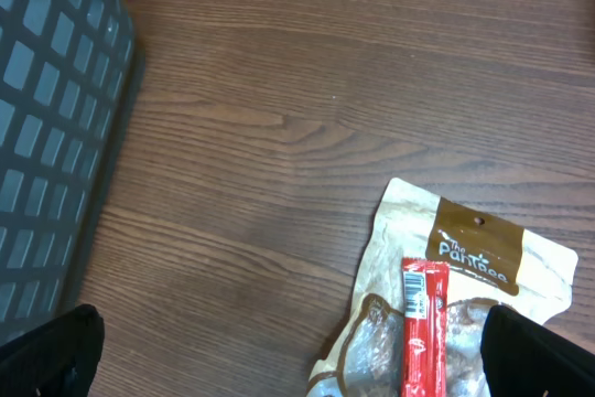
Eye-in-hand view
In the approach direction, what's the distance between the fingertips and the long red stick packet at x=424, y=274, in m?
0.142 m

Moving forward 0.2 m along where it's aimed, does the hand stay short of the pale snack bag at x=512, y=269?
no

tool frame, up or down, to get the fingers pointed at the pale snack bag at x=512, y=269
down

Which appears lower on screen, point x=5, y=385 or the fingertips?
point x=5, y=385

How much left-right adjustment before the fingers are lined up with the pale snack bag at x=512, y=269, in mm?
170 mm to the right

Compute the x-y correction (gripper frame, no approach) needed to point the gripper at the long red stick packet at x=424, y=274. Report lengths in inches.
4.0 in to the right, then 3.7 in down

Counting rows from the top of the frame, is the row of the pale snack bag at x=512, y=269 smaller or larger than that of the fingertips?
smaller

